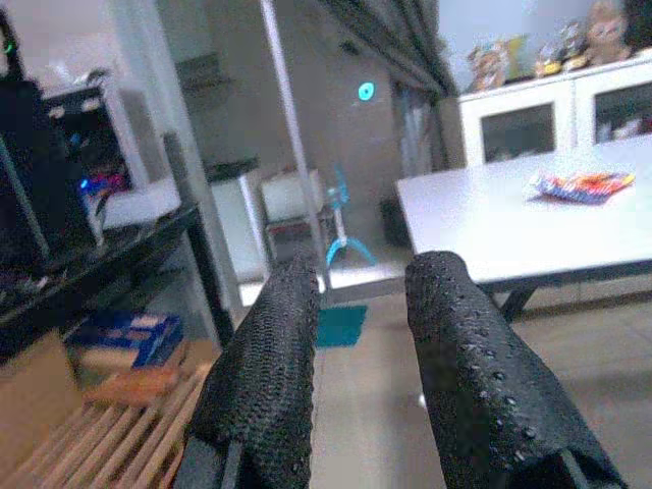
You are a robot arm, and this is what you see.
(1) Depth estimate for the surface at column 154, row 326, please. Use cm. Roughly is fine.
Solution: 99
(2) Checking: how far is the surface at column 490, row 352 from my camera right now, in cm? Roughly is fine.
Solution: 6
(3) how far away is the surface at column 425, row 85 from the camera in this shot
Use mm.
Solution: 1558
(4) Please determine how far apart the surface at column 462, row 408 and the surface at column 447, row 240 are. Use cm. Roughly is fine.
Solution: 53
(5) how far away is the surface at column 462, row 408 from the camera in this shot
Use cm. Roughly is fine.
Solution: 6
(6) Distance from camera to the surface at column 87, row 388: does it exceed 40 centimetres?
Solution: yes
